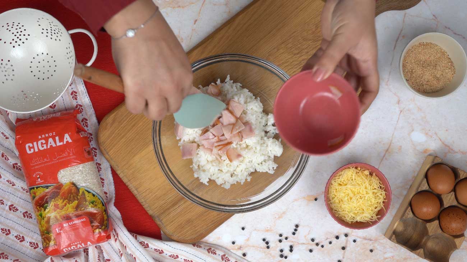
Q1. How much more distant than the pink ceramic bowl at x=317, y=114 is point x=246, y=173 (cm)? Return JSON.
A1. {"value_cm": 12.8}

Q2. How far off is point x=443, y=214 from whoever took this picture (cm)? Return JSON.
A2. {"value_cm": 73.8}

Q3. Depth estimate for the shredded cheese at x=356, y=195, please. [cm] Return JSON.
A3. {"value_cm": 73.2}

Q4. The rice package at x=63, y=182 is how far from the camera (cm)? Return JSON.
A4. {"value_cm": 73.6}

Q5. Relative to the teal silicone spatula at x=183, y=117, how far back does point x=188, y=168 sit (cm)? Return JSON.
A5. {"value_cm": 10.0}

